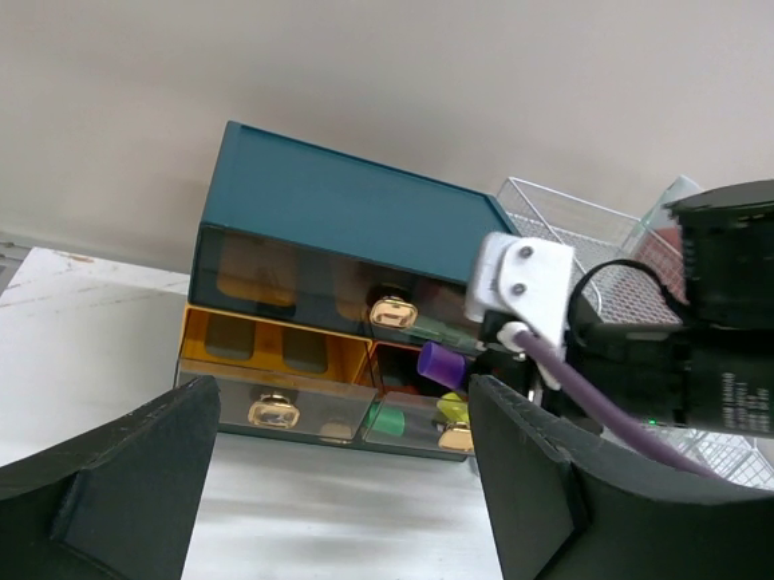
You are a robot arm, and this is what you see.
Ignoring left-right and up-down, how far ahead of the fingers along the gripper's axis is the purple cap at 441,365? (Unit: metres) Something like 0.137 metres.
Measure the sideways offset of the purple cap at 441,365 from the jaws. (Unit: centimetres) Approximately 6.5 centimetres right.
